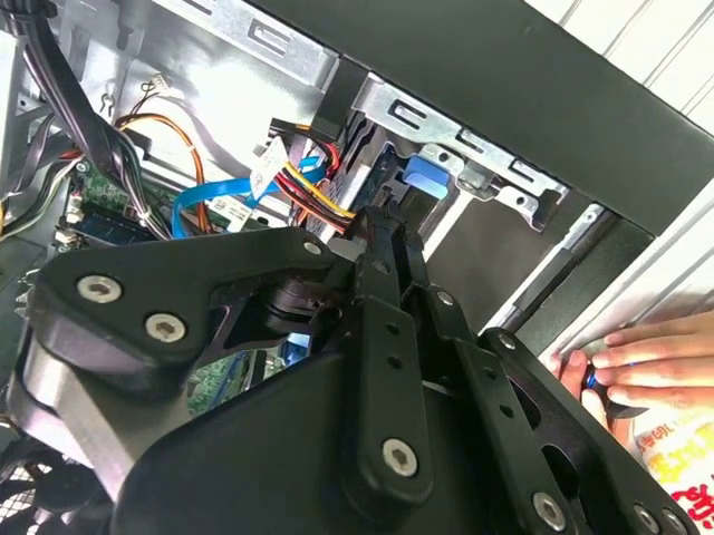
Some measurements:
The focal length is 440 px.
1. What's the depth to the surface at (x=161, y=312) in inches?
Approx. 2.8 inches.
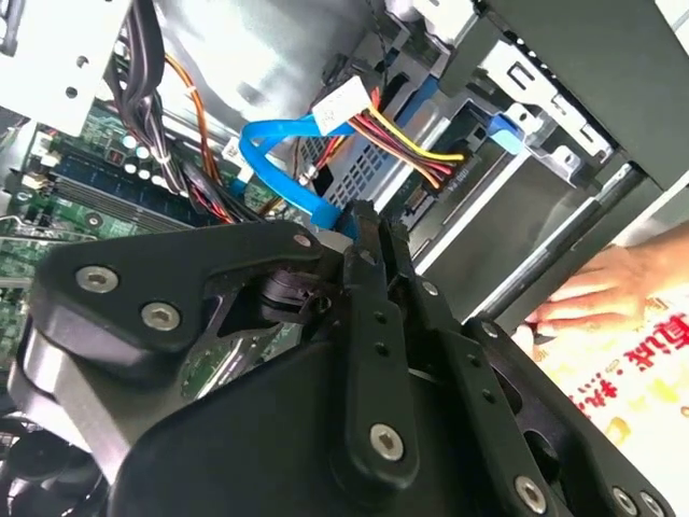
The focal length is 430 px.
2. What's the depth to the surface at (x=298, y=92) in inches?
Approx. 11.8 inches.
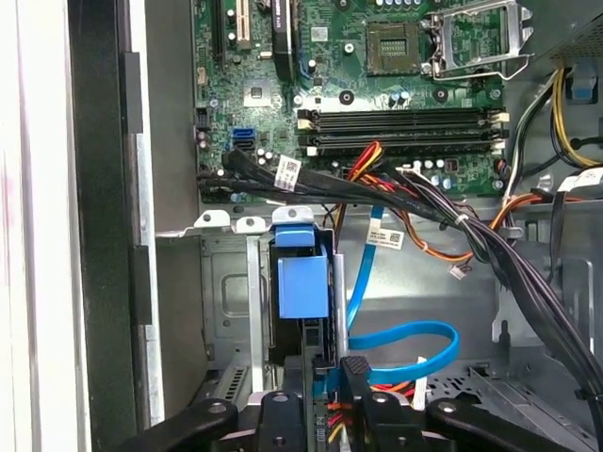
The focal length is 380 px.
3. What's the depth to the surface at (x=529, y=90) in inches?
Approx. 11.9 inches.
